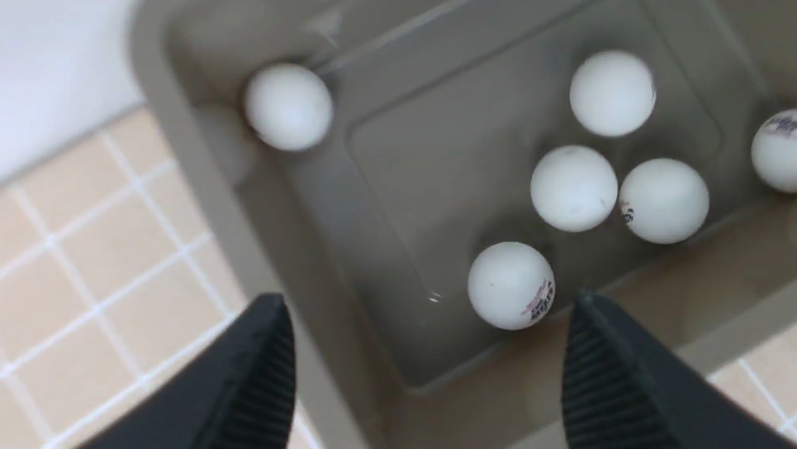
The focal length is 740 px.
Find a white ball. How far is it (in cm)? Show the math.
Location: (572, 179)
Opposite edges: (530, 188), (617, 188)
Size in pixels = 617 − 530 = 87 px
Physical size ≈ 3.9 cm
Distance = focal length × physical size / size in pixels = 740 × 3.9 / 87 = 33.2 cm
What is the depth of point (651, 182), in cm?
35.1
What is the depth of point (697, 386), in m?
0.09
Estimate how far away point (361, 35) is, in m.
0.37
